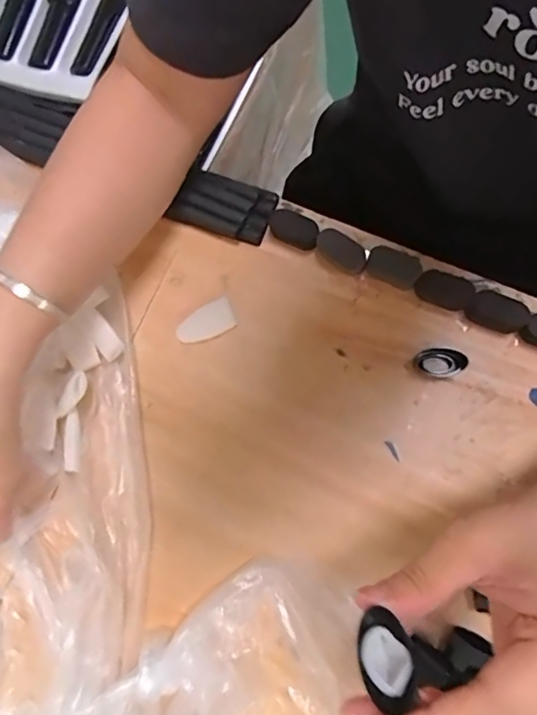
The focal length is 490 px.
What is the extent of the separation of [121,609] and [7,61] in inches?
18.58

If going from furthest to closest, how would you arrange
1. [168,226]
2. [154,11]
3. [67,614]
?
[168,226] > [67,614] > [154,11]

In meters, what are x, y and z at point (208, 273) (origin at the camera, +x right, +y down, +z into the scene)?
(-0.045, -0.063, 0.368)

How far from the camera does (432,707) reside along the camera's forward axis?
16.2cm

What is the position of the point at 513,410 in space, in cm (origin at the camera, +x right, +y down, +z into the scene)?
(16.5, 3.6, 33.0)

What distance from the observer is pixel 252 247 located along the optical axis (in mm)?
367

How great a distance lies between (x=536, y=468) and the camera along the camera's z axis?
32.1 cm

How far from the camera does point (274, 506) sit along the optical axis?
33.0cm

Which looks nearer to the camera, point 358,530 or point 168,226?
point 358,530

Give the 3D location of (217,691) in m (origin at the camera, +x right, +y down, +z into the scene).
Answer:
(-0.030, 0.193, 0.284)

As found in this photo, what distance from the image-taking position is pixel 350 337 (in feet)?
1.14

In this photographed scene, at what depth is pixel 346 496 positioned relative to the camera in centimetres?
33.0

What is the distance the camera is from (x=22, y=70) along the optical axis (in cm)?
43.8

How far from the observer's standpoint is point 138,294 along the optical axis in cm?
36.6

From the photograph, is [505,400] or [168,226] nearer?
[505,400]

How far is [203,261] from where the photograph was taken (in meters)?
0.37

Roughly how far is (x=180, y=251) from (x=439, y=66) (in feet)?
0.68

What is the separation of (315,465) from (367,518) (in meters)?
0.05

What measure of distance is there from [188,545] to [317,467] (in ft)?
0.33

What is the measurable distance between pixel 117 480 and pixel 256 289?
0.17m

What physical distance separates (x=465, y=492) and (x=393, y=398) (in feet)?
0.25

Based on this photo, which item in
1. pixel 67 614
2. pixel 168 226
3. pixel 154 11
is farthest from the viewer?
pixel 168 226

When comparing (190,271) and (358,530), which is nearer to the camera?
(358,530)
